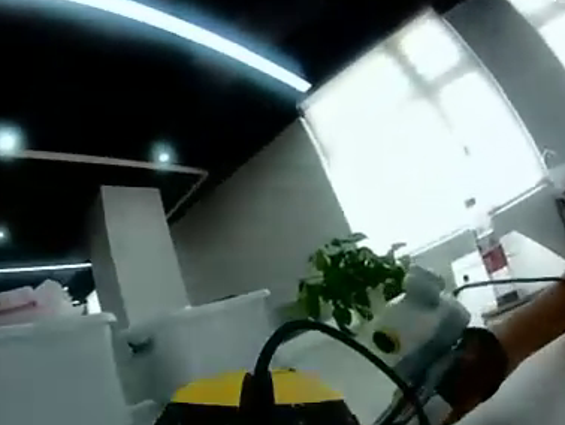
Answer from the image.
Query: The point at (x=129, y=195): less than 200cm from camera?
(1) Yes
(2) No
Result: 2
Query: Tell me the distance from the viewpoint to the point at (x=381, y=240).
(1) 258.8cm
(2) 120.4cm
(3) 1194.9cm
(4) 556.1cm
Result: 1
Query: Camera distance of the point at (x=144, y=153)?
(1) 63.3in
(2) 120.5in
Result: 2
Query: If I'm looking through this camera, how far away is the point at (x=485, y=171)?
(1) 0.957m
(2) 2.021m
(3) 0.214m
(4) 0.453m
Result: 2
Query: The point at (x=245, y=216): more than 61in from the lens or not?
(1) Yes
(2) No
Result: 1
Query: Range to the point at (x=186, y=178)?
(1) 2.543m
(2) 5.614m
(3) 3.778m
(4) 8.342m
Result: 3
